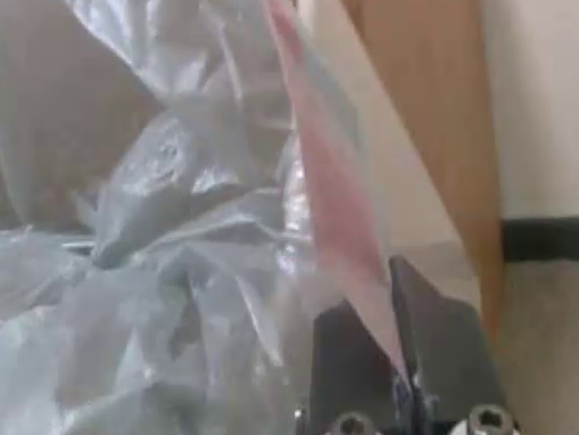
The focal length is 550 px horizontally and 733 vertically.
<question>i need the depth for the surface at (527, 137)
Use a full sentence.</question>
<answer>The camera is separated from the surface at (527, 137) by 70.1 centimetres.</answer>
<question>i need the depth for the surface at (554, 232)
Use a full sentence.</question>
<answer>The camera is separated from the surface at (554, 232) by 74.4 centimetres.</answer>
<question>i need the depth for the surface at (443, 345)
Use a full sentence.</question>
<answer>The camera is separated from the surface at (443, 345) by 11.1 centimetres.</answer>
<question>i need the depth for the surface at (557, 235)
Use a full sentence.</question>
<answer>The camera is separated from the surface at (557, 235) by 74.3 centimetres.</answer>
<question>i need the depth for the surface at (502, 104)
Use a full sentence.</question>
<answer>The camera is separated from the surface at (502, 104) by 69.2 centimetres.</answer>
<question>i need the depth for the surface at (496, 106)
Use a full sentence.</question>
<answer>The camera is separated from the surface at (496, 106) by 69.9 centimetres.</answer>
